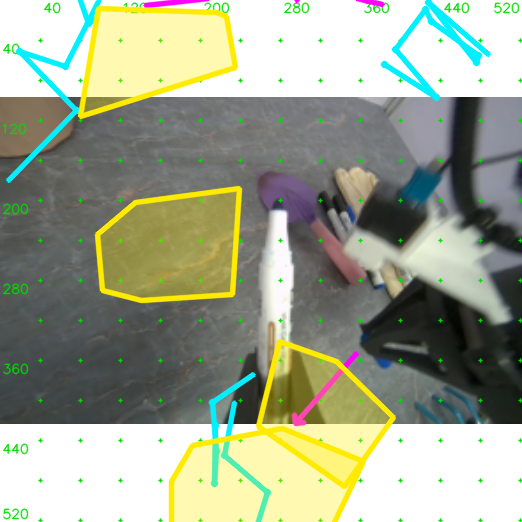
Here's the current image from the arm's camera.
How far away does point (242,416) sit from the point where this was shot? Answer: Somewhere near 2.5 in.
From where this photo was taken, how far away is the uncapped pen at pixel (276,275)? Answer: 2.8 in or so.
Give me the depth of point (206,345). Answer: Maybe 7.7 in.
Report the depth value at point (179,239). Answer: 8.9 in, roughly.
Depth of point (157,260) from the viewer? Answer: Approximately 8.3 in.
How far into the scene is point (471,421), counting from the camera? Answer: About 10.1 in.
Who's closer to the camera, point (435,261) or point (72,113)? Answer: It's point (435,261).
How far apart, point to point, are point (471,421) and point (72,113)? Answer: Approximately 24.4 in.
